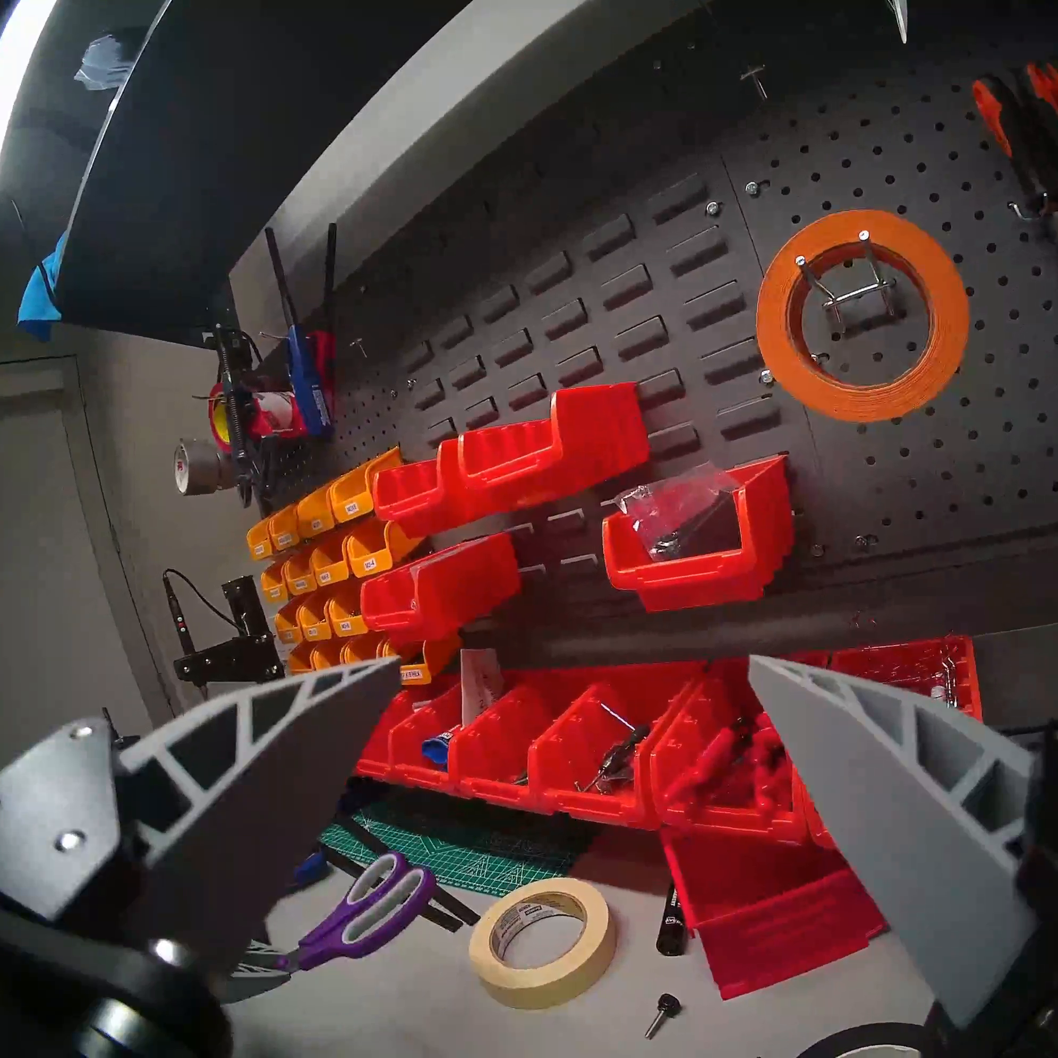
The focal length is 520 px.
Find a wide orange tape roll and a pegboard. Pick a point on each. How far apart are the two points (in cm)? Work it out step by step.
Wide orange tape roll: pixel (827, 240), depth ≈ 26.3 cm
Pegboard: pixel (605, 248), depth ≈ 47.4 cm
Difference across the image ≈ 15.2 cm
Depth difference = 47.4 - 26.3 = 21.1 cm
Distance = √(difference across the image² + depth difference²) = √(15.2² + 21.1²) = 26.0 cm
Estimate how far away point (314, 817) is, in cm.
7.8
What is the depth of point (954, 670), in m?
0.324
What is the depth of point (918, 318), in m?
0.354
